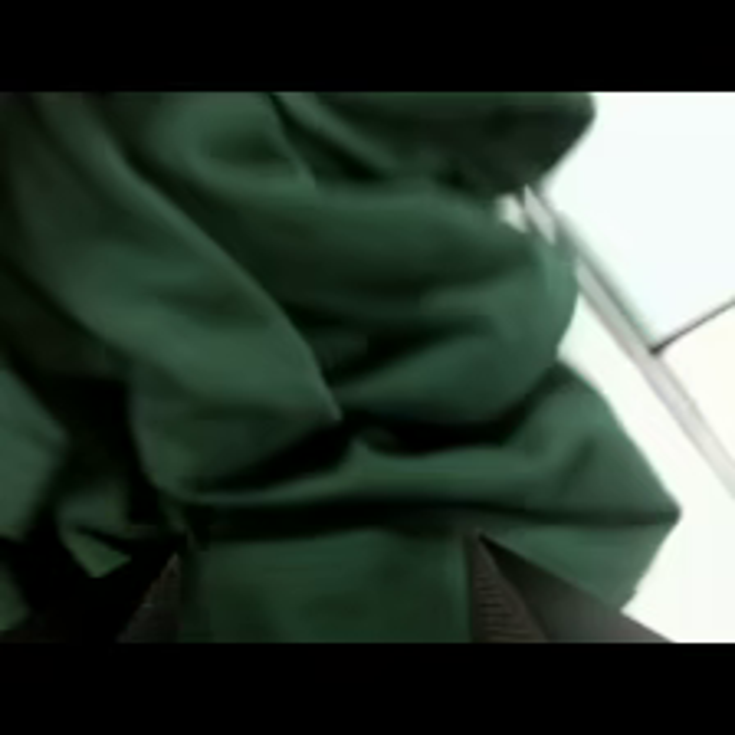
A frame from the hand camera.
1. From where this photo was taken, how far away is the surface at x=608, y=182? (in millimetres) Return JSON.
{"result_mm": 230}
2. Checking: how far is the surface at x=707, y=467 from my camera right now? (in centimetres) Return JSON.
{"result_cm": 21.0}
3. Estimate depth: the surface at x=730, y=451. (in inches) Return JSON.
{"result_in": 8.3}
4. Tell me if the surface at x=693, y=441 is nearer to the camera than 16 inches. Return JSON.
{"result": true}
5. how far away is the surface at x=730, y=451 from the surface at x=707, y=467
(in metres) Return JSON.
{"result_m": 0.009}
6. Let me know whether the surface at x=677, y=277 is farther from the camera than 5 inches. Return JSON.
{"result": true}
